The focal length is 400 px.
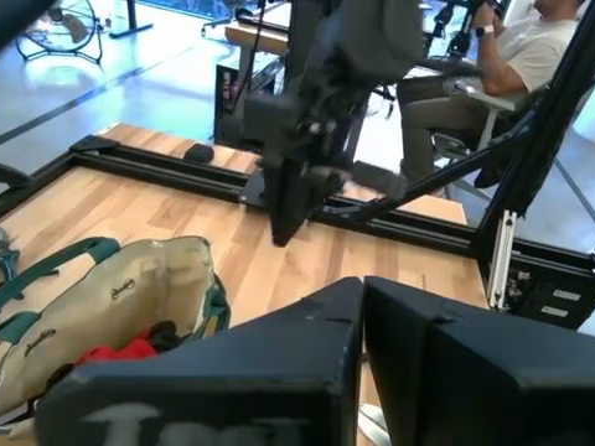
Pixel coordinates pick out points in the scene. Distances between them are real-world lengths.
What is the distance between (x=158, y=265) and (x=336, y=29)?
275 millimetres

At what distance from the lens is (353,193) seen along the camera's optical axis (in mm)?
790

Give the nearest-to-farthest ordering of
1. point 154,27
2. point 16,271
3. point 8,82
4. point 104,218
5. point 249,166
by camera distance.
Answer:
point 16,271, point 104,218, point 249,166, point 8,82, point 154,27

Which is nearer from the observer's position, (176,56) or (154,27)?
(176,56)

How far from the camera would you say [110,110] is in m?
2.866

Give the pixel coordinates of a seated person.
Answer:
(522, 50)

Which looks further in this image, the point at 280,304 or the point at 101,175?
the point at 101,175

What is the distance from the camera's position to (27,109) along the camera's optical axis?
269.6cm

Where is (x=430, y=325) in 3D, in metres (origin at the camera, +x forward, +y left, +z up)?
(0.063, -0.021, -0.016)

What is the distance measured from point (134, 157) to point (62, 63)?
331.3 centimetres

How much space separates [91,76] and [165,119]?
3.100 feet

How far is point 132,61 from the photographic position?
3676 millimetres

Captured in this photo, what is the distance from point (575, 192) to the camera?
2.985 metres

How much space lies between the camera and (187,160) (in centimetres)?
77.3

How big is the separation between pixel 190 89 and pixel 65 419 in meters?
3.608

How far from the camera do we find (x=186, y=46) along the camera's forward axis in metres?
4.272

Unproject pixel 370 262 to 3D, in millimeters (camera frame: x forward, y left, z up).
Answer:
(637, -117, -63)

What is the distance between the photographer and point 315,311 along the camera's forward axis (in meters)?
0.070
